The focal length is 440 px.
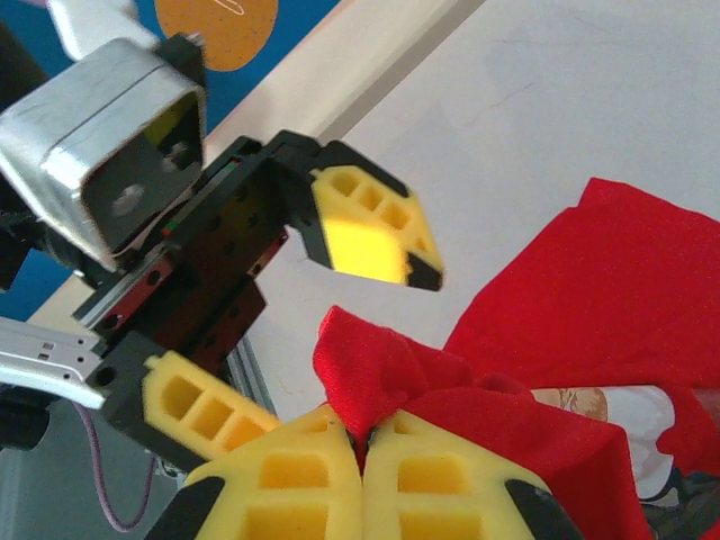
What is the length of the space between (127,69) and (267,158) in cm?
7.3

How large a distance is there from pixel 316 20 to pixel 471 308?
480 millimetres

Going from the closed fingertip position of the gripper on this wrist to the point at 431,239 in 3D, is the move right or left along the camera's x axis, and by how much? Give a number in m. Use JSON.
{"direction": "right", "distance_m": 0.028}

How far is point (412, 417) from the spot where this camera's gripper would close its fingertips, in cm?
1.5

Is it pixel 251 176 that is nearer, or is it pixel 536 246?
pixel 251 176

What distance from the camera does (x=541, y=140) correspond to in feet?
1.583

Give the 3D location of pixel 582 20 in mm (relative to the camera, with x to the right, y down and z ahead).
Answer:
(274, -304, 534)

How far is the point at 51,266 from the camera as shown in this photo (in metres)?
0.670

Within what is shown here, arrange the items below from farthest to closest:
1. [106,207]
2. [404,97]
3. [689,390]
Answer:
[404,97], [689,390], [106,207]

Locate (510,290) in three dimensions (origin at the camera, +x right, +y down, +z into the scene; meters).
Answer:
(0.143, 0.020, 0.416)

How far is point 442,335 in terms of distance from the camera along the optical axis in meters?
0.434

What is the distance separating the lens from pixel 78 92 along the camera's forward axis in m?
0.100

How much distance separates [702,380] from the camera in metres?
0.292

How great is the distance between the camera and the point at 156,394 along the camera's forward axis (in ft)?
0.419

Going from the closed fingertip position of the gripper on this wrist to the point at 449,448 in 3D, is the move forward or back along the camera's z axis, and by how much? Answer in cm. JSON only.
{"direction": "back", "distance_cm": 2.2}

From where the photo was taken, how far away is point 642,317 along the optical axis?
33.8cm

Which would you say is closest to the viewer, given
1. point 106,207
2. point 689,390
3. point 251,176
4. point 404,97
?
point 106,207

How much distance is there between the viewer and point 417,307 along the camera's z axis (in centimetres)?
46.6

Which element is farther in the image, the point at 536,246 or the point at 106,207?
the point at 536,246

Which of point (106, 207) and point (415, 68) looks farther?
point (415, 68)

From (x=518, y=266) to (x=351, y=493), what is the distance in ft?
1.302

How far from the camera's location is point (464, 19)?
668 mm

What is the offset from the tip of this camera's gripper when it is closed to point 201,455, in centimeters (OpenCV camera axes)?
(-4.5, 1.8, 2.9)

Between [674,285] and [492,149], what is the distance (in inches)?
9.82

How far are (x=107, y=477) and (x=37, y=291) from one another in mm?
305

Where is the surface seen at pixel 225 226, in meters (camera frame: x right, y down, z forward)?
(-0.050, -0.016, 0.168)

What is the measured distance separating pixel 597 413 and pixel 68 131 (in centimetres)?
34.1
